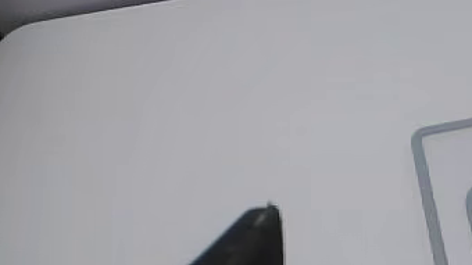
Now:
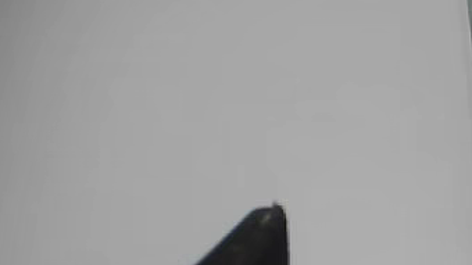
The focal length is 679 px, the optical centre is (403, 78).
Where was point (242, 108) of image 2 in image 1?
out of view
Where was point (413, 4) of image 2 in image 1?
[359, 173]
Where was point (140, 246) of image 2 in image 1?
out of view
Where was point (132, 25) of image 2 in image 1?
[73, 241]
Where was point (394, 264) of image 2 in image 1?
out of view
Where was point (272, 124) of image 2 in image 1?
out of view
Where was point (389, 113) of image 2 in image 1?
out of view
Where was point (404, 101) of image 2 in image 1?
out of view
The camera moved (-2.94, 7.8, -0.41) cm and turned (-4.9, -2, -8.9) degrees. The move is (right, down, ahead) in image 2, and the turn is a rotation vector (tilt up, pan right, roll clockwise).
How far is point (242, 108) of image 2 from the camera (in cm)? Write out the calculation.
Match in image 1: out of view, so can't triangulate
Depth by eye: about 45.4 cm
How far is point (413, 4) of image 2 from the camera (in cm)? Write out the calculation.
Match in image 1: (359, 173)
Lens distortion: small
Without the rotation = (359, 173) rotated by (4.9, 2, 8.9) degrees = (373, 108)
Disparity in y = 108 - 4 = 104 px
Pixels from centre = 108 - 78 = 30 px
Depth = (focal length * move down - pixels from centre * move ahead) / disparity = (679 * 7.8 - 30 * (-0.41)) / 104 = (5296.2 - (-12.3)) / 104 = 5308.5 / 104 = 51.0 cm
